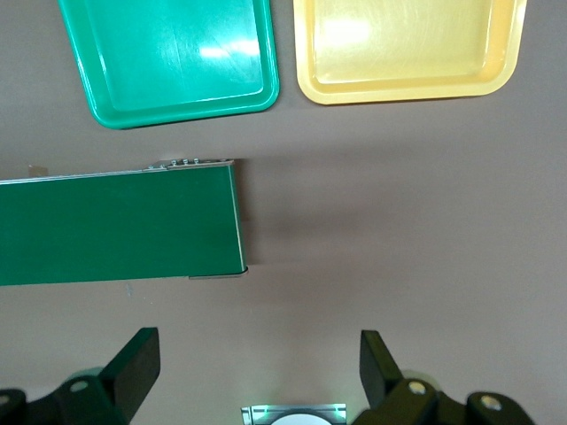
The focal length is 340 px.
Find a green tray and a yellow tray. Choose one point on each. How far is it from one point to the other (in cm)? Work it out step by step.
Green tray: pixel (174, 57), depth ≈ 44.6 cm
Yellow tray: pixel (407, 44), depth ≈ 43.0 cm
Gap across the image ≈ 30.0 cm
Depth gap = 44.6 - 43.0 = 1.6 cm
Straight-line distance = sqrt(gap across the image^2 + depth gap^2) = sqrt(30.0^2 + 1.6^2) = 30.0 cm
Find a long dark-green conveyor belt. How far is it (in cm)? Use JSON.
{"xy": [115, 227], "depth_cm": 45.3}
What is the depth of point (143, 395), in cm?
13.4
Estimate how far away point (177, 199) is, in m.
0.439
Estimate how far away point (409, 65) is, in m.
0.438
